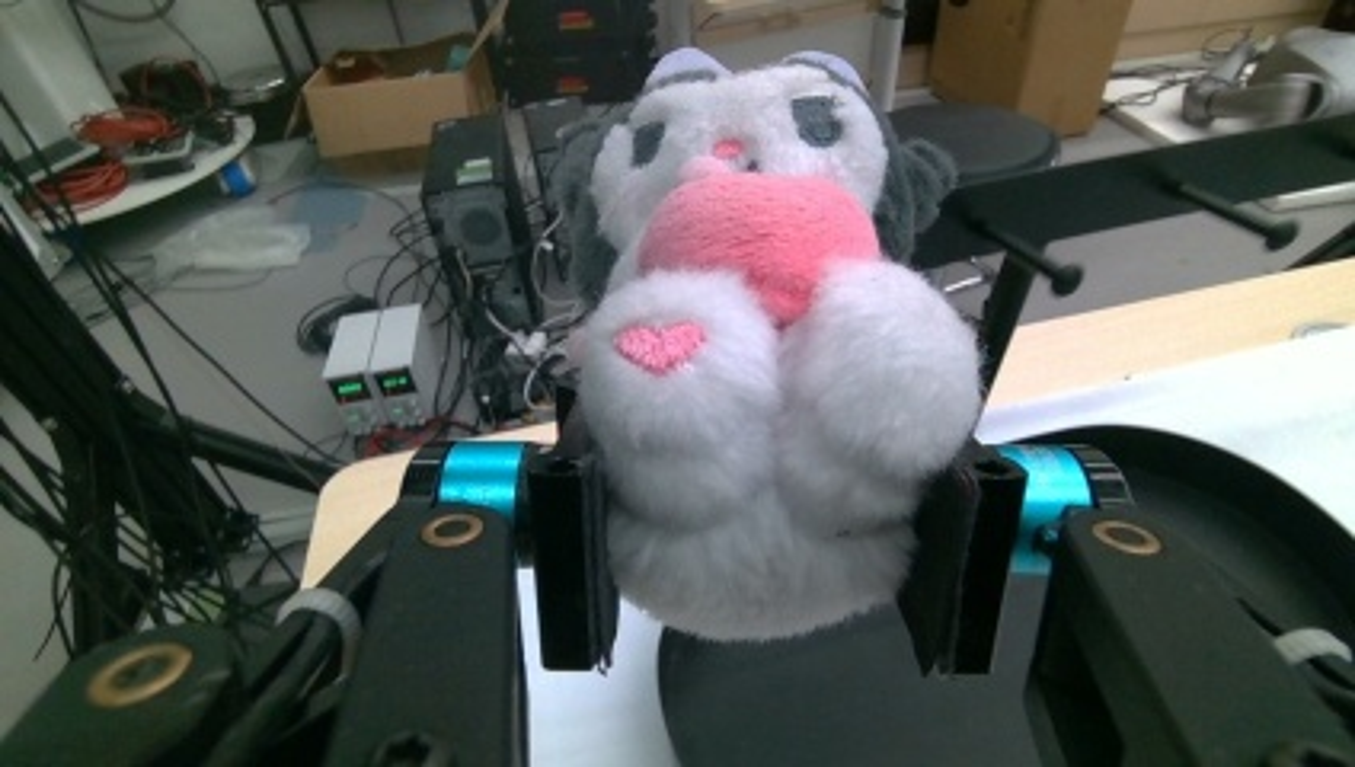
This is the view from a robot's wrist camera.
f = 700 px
1. Determine the physical width of the plush toy.
4 cm
2. Please tell me how long the plush toy is.
8 cm
3. How far from the camera would you say the plush toy is?
8 cm
